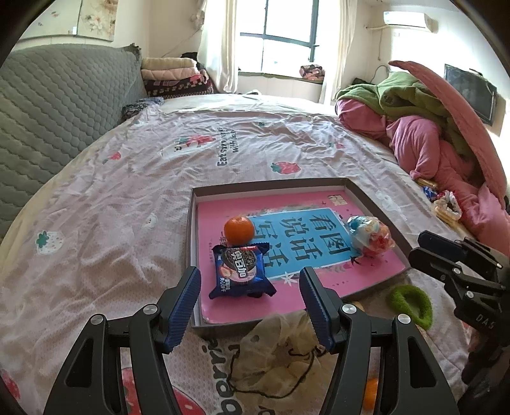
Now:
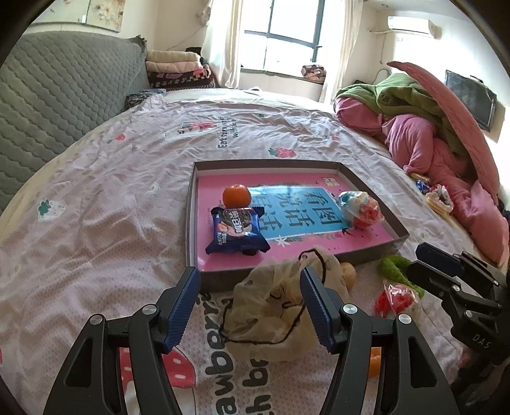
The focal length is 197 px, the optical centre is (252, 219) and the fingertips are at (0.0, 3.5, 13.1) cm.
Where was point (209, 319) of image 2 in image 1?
[217, 369]
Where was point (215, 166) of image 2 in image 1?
[215, 190]
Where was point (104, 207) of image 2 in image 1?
[101, 243]
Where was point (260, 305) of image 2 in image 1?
[267, 359]
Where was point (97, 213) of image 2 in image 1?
[94, 251]
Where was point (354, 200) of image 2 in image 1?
[364, 228]
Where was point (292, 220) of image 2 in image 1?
[298, 252]
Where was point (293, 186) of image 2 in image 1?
[299, 209]
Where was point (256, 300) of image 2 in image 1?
[263, 354]
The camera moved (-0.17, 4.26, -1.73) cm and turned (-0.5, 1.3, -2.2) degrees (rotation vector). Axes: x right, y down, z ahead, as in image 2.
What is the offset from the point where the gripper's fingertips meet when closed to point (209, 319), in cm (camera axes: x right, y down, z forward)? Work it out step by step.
Match in image 1: (217, 369)
Lens distortion: too large to triangulate
Estimated depth ≈ 15.2 cm
Right of the camera ≈ -3.7 cm
Down from the camera ≈ 8.7 cm
From the fingertips = (right, down, depth) - fingertips = (-3.7, 8.7, 15.2) - (0.0, 3.5, 13.1) = (-3.7, 5.2, 2.1) cm
Between the fingers? no
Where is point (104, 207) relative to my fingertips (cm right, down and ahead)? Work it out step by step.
Match in image 1: (101, 243)
Lens distortion: too large to triangulate
Estimated depth ≈ 24.1 cm
Right of the camera ≈ -22.8 cm
Down from the camera ≈ -1.7 cm
From the fingertips = (right, down, depth) - fingertips = (-22.8, -1.7, 24.1) - (0.0, 3.5, 13.1) = (-22.8, -5.2, 11.0) cm
Between the fingers? no
